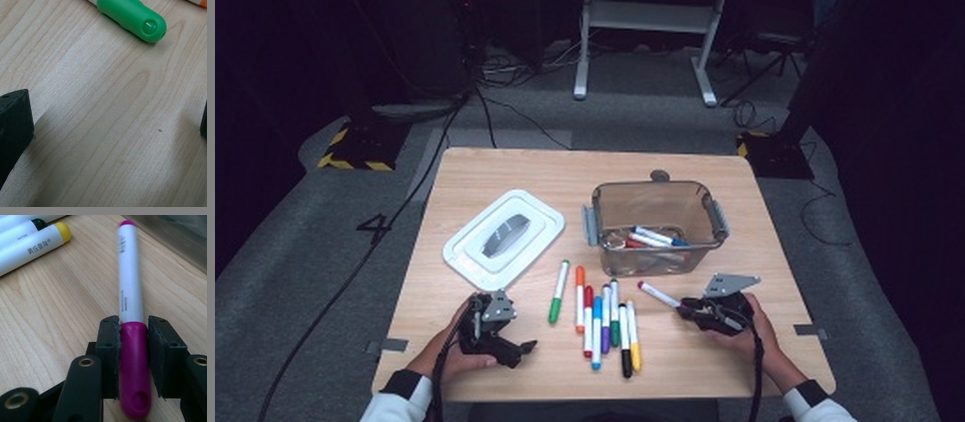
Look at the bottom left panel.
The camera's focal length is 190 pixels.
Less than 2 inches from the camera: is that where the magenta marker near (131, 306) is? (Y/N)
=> N
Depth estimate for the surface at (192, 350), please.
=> 10.8 centimeters
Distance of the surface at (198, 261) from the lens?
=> 13.7 centimeters
